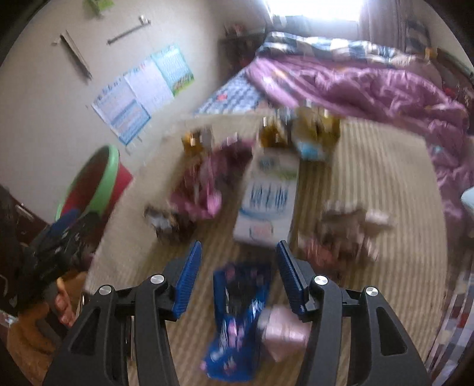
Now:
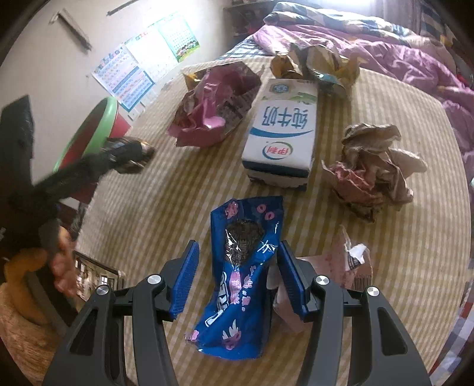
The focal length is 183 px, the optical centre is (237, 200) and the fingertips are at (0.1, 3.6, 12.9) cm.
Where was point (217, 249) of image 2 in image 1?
[218, 303]
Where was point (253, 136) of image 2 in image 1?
[242, 215]
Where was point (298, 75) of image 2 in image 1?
[283, 144]
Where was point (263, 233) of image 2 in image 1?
[254, 292]
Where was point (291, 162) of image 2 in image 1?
[271, 242]
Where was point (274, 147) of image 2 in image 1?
[258, 227]
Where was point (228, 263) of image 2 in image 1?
[227, 314]
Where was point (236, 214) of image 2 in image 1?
[234, 276]
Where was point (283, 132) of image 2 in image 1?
[266, 211]
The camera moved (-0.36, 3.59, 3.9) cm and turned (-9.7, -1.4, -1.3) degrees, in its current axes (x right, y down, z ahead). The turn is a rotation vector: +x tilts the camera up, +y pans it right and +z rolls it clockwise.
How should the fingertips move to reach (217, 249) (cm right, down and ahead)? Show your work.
Match in image 1: (218, 303)
Lens distortion: too large to triangulate
Depth by eye ≈ 13.2 cm
Right of the camera = (x - centre x) · depth / focal length = (217 - 237) · 13.2 / 183 = -1.4 cm
Down from the camera = (y - centre y) · depth / focal length = (249 - 200) · 13.2 / 183 = 3.5 cm
Offset = (right, down, depth) - fingertips = (-1.4, 3.5, 13.2) - (0.1, 3.6, 12.9) = (-1.5, -0.1, 0.3) cm
Would closing now pinch that exact spot? yes
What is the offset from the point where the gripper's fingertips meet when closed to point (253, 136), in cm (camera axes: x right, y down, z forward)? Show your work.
Match in image 1: (242, 215)
Lens distortion: too large to triangulate
Depth by eye ≈ 13.9 cm
Right of the camera ≈ 1.3 cm
Down from the camera ≈ -5.1 cm
Offset = (right, down, depth) - fingertips = (1.3, -5.1, 13.9) - (0.1, 3.6, 12.9) = (1.2, -8.7, 1.0) cm
Would closing now pinch that exact spot? no
